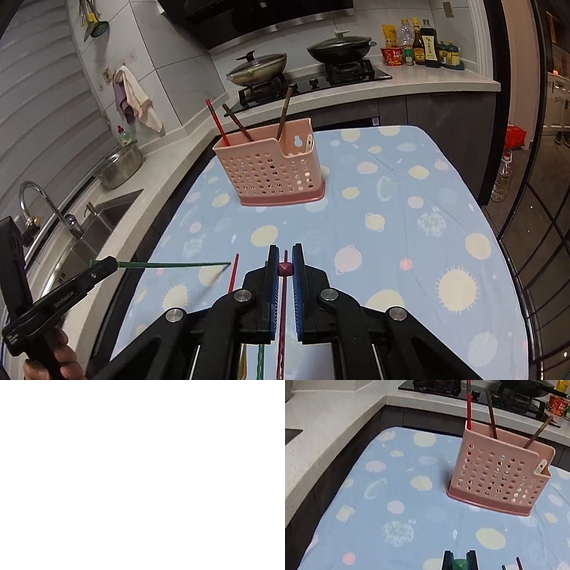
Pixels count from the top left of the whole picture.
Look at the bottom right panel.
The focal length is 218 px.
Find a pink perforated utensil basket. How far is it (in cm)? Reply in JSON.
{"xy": [500, 479], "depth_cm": 39.8}
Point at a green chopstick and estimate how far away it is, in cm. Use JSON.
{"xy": [459, 565], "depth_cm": 11.9}
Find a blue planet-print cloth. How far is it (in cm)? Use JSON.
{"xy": [395, 518], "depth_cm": 35.3}
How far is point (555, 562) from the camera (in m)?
0.367
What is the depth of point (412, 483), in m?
0.435
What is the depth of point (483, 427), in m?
0.400
